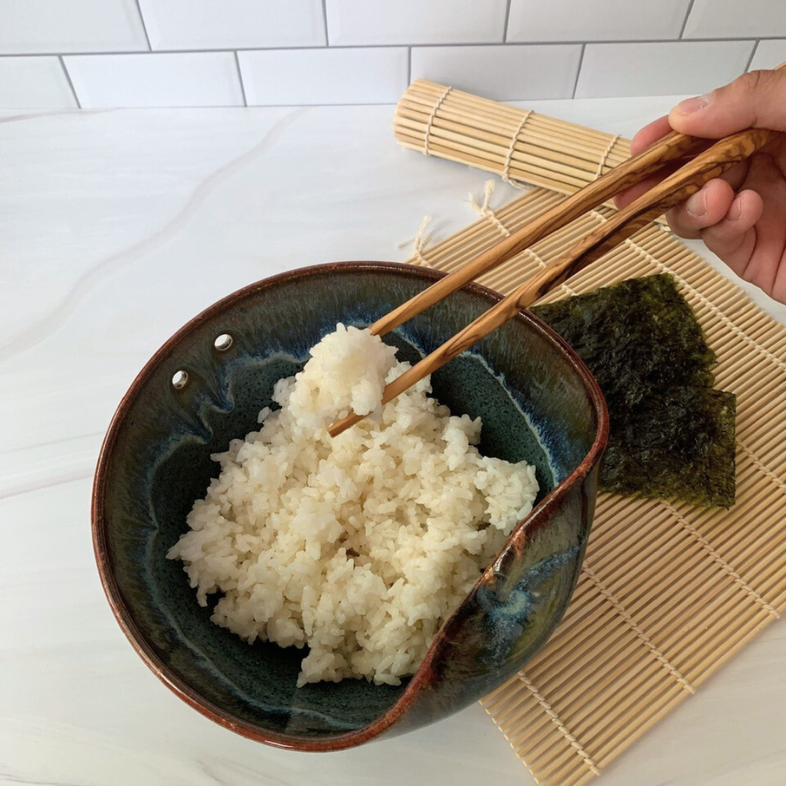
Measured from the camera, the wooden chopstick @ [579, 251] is 33 cm away.
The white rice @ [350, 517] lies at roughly 35 cm from the camera.
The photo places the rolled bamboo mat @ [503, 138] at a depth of 48 cm.
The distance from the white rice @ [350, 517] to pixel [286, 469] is 3 cm.
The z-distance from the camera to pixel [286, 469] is 35 cm.
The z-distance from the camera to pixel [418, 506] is 35 cm.
